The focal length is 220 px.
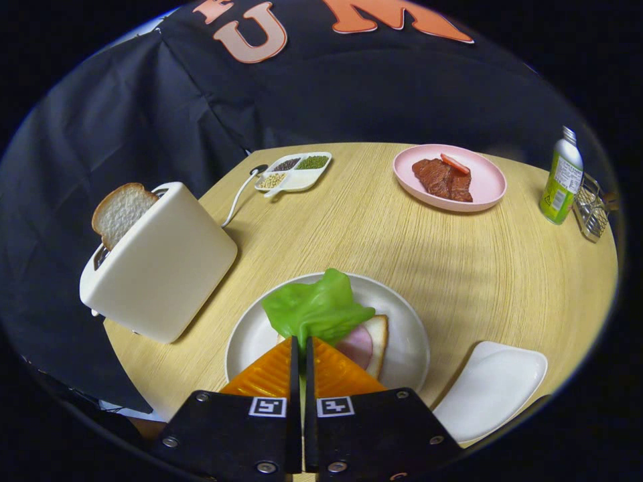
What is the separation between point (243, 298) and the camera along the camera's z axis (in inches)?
11.10

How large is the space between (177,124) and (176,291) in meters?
0.934

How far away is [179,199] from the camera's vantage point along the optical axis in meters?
0.222

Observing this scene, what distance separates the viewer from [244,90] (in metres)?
0.632

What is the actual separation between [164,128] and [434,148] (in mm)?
1039

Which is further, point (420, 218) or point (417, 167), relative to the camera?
point (417, 167)

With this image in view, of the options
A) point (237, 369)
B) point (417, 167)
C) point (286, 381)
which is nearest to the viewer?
point (286, 381)

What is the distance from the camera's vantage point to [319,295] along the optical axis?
0.162m

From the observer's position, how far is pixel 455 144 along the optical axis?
441 millimetres

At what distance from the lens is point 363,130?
57.2 centimetres

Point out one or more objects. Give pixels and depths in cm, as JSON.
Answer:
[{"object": "plated bread", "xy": [376, 342], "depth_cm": 17.4}]

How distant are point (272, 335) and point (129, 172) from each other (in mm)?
966

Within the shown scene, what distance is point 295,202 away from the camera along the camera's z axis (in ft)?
1.325

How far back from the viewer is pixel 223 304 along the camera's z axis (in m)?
0.281

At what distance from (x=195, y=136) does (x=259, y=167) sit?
0.507 m

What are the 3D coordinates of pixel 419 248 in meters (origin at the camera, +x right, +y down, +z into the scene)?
(0.126, 0.010, 0.262)

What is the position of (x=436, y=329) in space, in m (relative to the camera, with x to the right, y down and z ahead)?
(0.120, 0.101, 0.186)

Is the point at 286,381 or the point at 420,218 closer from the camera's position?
the point at 286,381
